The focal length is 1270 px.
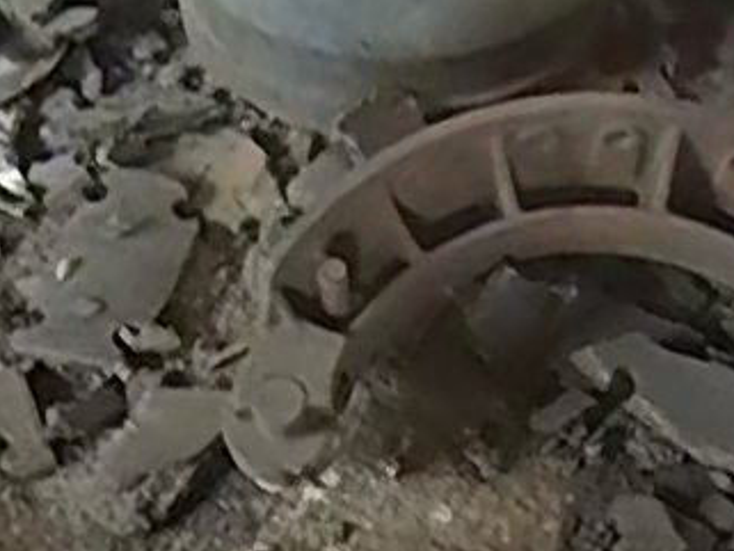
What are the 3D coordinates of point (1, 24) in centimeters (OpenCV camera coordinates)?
(-26.2, -18.1, 92.9)

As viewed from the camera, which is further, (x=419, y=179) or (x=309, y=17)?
(x=309, y=17)

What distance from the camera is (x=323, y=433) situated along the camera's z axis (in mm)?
616

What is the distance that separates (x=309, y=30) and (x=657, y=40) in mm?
268

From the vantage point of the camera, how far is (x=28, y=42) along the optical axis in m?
0.911

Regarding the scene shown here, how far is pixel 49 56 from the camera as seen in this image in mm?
907

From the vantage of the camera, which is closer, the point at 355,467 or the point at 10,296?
the point at 355,467

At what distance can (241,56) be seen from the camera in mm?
851

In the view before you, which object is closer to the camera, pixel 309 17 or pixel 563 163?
pixel 563 163

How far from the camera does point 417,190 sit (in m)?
0.664

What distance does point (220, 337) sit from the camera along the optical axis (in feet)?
2.466

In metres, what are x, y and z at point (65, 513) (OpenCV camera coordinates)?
(-0.152, 0.120, 0.671)

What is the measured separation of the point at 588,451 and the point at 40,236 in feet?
1.198

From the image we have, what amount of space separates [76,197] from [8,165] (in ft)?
0.191

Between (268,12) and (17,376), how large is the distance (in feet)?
0.894

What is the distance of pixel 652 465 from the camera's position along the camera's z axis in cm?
66.4

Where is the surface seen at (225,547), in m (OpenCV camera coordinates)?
(-0.070, 0.136, 0.658)

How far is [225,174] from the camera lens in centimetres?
81.7

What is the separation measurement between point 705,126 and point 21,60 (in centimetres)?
50.9

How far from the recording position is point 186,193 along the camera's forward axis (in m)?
0.800

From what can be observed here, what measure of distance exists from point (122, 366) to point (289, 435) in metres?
0.151
